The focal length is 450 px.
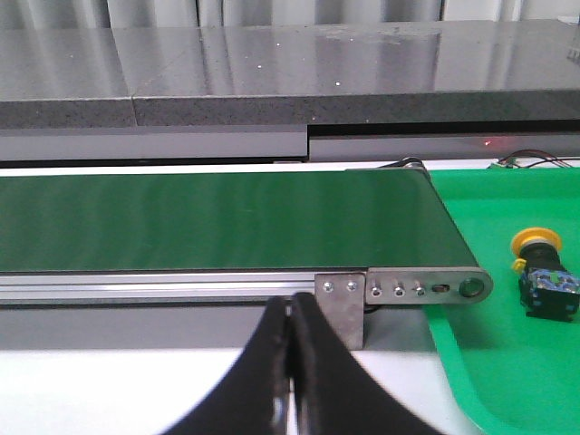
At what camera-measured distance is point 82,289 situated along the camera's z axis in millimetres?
304

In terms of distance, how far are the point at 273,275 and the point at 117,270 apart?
0.344 ft

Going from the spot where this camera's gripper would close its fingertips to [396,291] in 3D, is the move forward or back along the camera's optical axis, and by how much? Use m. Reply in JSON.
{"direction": "forward", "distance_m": 0.175}

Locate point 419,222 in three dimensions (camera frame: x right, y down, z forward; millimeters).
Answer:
(101, 12, 342)

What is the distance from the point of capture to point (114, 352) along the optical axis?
1.078 feet

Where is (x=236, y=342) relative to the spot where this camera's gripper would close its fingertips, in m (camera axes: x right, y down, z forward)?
(-0.041, 0.069, 0.218)

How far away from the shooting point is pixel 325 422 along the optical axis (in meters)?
0.063

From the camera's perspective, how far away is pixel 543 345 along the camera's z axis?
1.051ft

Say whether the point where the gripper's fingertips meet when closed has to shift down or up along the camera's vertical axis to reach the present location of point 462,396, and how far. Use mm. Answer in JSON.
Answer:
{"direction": "down", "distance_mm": 76}

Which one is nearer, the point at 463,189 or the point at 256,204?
the point at 256,204

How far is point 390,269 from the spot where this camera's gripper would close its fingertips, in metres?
0.186

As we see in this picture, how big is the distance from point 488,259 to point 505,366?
127 mm

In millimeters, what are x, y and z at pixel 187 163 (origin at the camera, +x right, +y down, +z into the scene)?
(-139, -60, 620)

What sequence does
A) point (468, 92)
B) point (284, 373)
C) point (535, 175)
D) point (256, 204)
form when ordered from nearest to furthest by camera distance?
point (284, 373), point (256, 204), point (535, 175), point (468, 92)

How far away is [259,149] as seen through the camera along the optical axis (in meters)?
0.607

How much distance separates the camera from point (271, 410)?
0.217 feet

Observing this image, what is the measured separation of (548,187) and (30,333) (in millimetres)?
523

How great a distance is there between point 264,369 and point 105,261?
0.259 m

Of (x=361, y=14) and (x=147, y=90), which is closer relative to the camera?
(x=147, y=90)

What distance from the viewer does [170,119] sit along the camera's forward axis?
0.574 metres

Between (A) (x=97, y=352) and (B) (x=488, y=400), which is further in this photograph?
(A) (x=97, y=352)

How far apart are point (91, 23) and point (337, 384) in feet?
4.157

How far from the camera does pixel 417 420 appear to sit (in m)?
0.063

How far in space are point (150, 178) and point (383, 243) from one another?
224 millimetres

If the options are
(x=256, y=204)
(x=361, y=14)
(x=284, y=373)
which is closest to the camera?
(x=284, y=373)

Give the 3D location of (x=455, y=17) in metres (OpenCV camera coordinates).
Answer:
(0.406, -0.457, 1.087)

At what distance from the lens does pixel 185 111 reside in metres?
0.569
